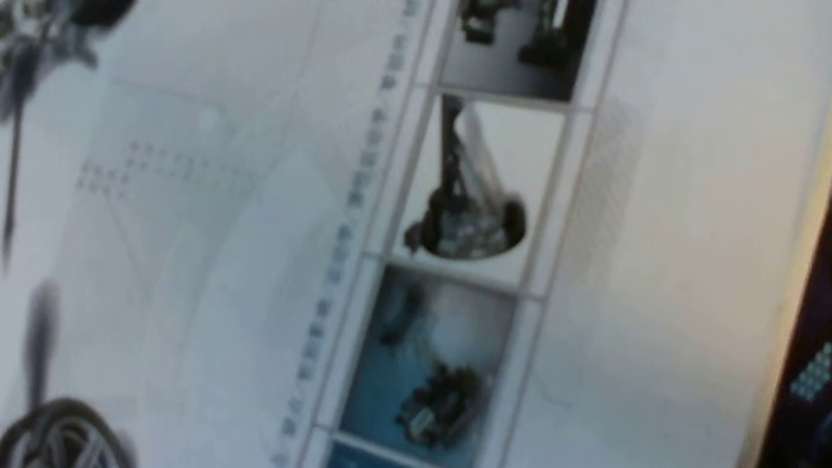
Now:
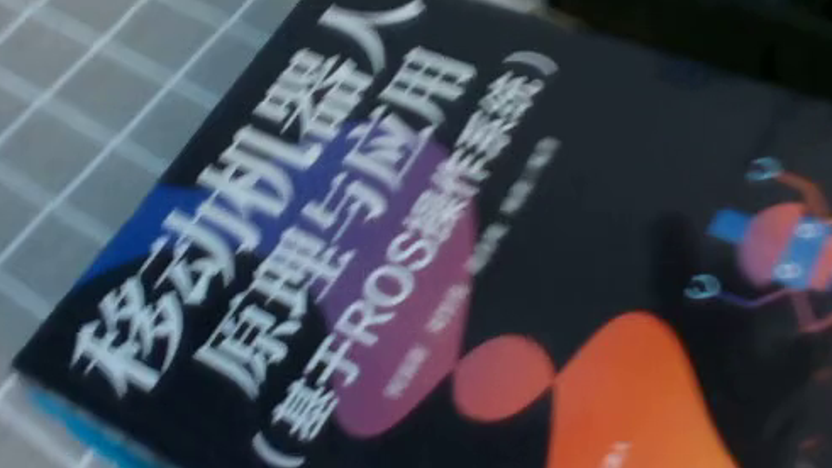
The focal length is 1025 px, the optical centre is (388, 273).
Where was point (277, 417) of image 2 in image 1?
out of view
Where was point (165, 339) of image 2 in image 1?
out of view
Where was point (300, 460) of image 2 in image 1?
out of view
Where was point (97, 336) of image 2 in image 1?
out of view
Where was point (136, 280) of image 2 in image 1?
out of view
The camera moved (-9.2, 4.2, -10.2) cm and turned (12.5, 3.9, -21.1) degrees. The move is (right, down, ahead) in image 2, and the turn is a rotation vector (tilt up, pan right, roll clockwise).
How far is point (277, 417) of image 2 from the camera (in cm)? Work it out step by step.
Match in image 1: out of view, so can't triangulate
Depth ≈ 26.2 cm
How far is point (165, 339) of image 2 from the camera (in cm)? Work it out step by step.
Match in image 1: out of view, so can't triangulate
Depth ≈ 28.2 cm
